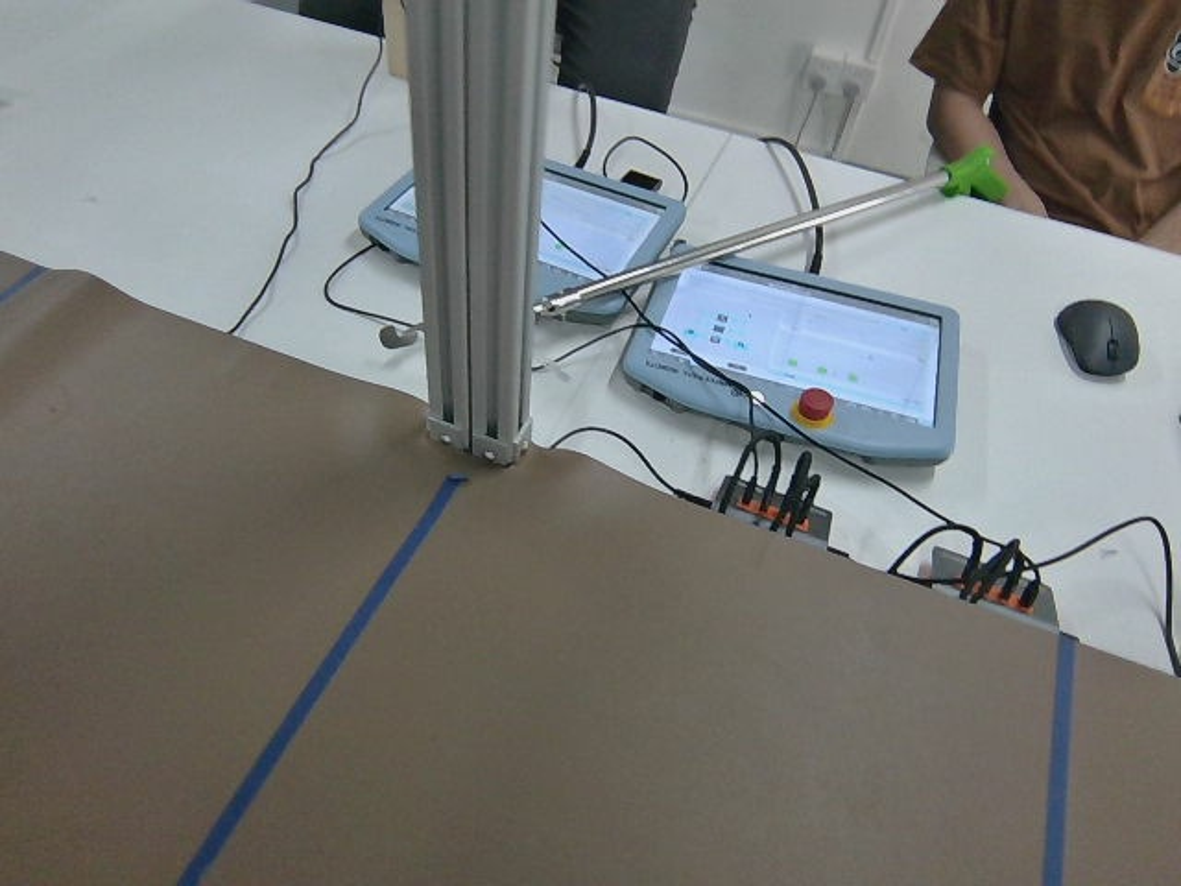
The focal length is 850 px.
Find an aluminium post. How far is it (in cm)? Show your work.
Location: (475, 222)
Opposite edges: (417, 232), (537, 232)
Span in pixels = 537 - 417 = 120 px
True span ≈ 6.6 cm
Depth = focal length * true span / span in pixels = 850 * 6.6 / 120 = 46.8 cm
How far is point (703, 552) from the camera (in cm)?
55.5
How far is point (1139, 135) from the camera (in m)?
1.197
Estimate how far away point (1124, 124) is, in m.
1.204
